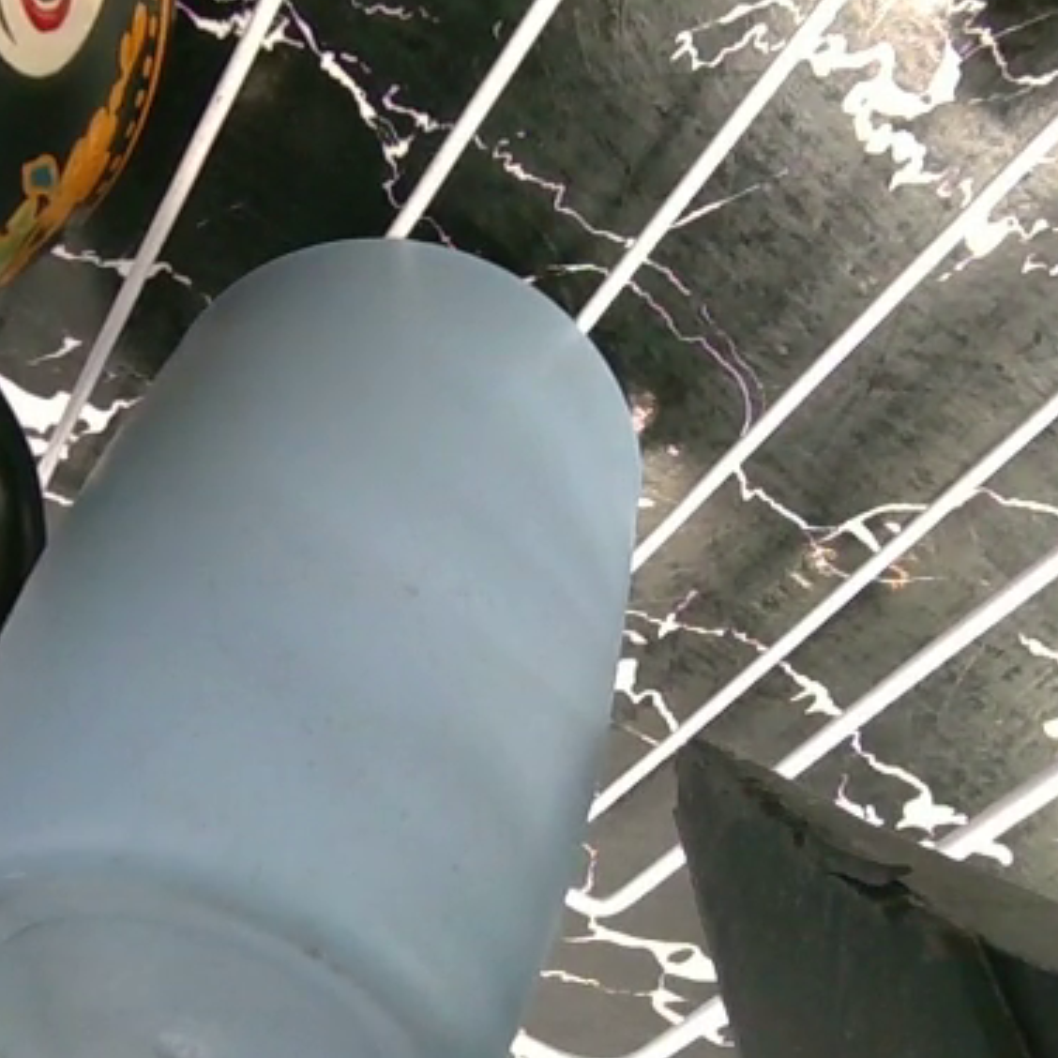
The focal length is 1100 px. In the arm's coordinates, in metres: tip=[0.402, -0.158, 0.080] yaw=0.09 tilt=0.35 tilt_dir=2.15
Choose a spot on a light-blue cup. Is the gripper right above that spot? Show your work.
Light-blue cup: at (251, 848)
Where the gripper would land: (364, 754)
Error right in the image ≈ 0.001 m
Error up in the image ≈ 0.037 m (as if seen from straight overhead; perspective puts the point's pixel below the landing spot)
Image right, in the arm's axes = (cos(yaw), sin(yaw)) = (cos(0.09), sin(0.09)) = (0.996, 0.090)
Image up, in the arm's axes = (-sin(yaw), cos(yaw)) = (-0.090, 0.996)
Move = error right * image right + error up * image up = 0.001 * (0.996, 0.090) + 0.037 * (-0.090, 0.996) = (-0.002, 0.037) m
Goal = tip + move = (0.402, -0.158) + (-0.002, 0.037) = (0.400, -0.121) m
Length of the move = sqrt((-0.002)^2 + 0.037^2) = 0.037 m
Lined up (within 0.02 m)? 0.037 >= 0.02, so no
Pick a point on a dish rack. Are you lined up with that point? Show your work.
Dish rack: at (1039, 575)
Where the gripper would land: (364, 754)
Error right in the image ≈ 0.106 m
Error up in the image ≈ 0.003 m
Image right, in the arm's axes = (cos(yaw), sin(yaw)) = (cos(0.09), sin(0.09)) = (0.996, 0.090)
Image up, in the arm's axes = (-sin(yaw), cos(yaw)) = (-0.090, 0.996)
Move = error right * image right + error up * image up = 0.106 * (0.996, 0.090) + 0.003 * (-0.090, 0.996) = (0.105, 0.013) m
Goal = tip + move = (0.402, -0.158) + (0.105, 0.013) = (0.507, -0.145) m
Length of the move = sqrt(0.105^2 + 0.013^2) = 0.106 m
Lined up (within 0.02 m)? 0.106 >= 0.02, so no
